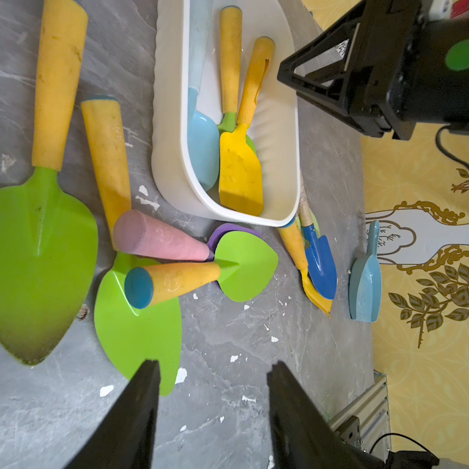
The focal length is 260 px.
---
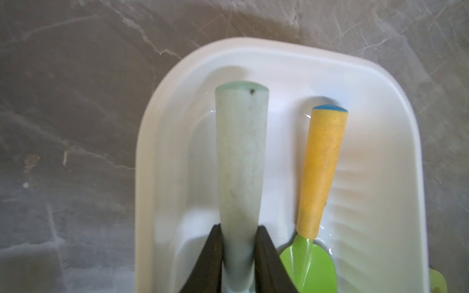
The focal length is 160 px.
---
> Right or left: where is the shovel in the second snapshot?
right
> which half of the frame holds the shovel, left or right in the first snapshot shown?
left
